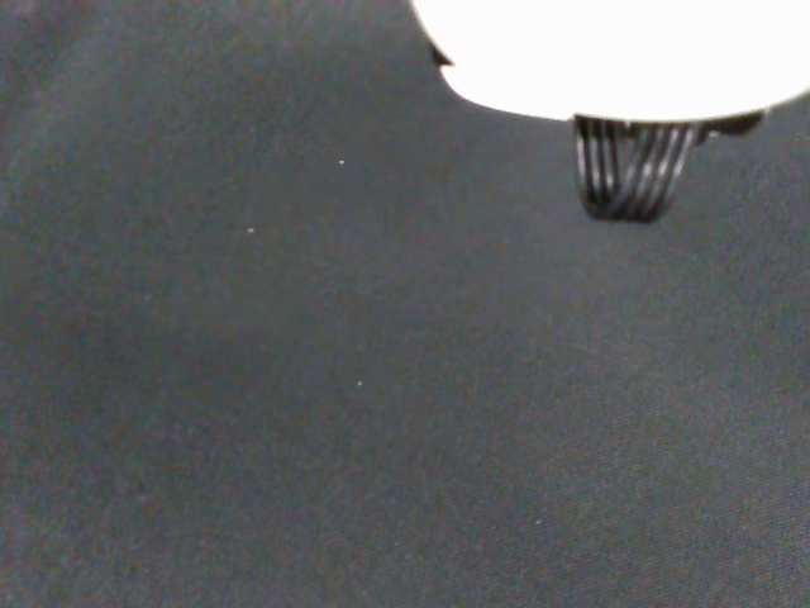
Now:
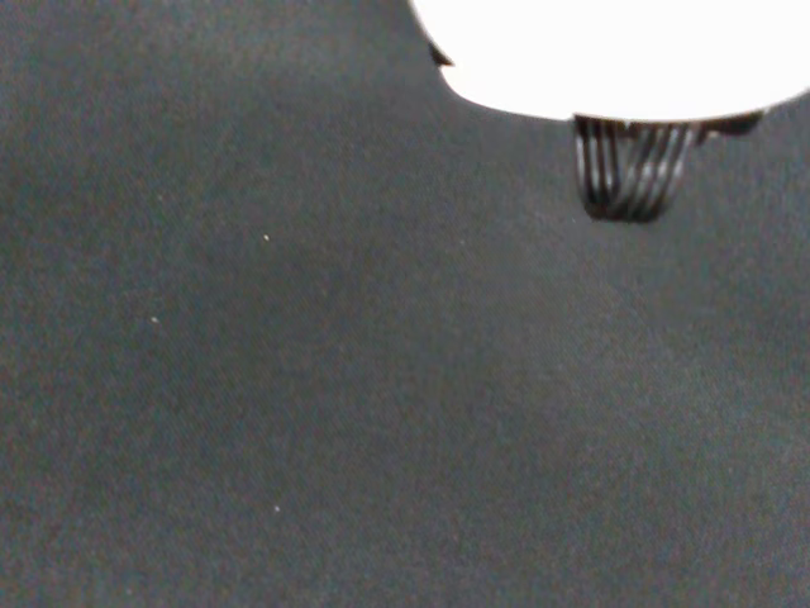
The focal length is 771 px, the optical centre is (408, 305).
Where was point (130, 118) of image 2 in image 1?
[223, 66]
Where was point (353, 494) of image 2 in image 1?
[424, 375]
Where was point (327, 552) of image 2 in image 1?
[403, 422]
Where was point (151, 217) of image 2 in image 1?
[243, 148]
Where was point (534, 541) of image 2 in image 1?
[582, 415]
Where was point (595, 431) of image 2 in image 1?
[633, 323]
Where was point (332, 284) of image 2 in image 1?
[399, 202]
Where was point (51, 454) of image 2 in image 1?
[169, 341]
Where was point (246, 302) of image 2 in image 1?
[326, 217]
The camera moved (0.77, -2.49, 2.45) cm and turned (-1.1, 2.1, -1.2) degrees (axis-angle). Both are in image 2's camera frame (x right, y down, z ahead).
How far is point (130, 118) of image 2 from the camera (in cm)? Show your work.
Match in image 1: (223, 66)
Lens distortion: small
Corrected for the turn = (223, 66) rotated by (1.1, -2.1, 1.2) degrees = (197, 43)
Shift in y = 43 - 118 = -75 px
Pixels from centre = 43 - 305 = -262 px
Depth = (focal length * move down - pixels from centre * move ahead) / shift = (771 * (-2.49) - (-262) * 2.45) / (-75) = (-1919.79 - (-641.9)) / (-75) = -1277.89 / (-75) = 17.0 cm
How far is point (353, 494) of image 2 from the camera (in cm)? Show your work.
Match in image 1: (424, 375)
Lens distortion: small
Corrected for the turn = (424, 375) rotated by (1.1, -2.1, 1.2) degrees = (394, 360)
Shift in y = 360 - 494 = -134 px
Pixels from centre = 360 - 305 = 55 px
Depth = (focal length * move down - pixels from centre * move ahead) / shift = (771 * (-2.49) - 55 * 2.45) / (-134) = (-1919.79 - 134.75) / (-134) = -2054.54 / (-134) = 15.3 cm
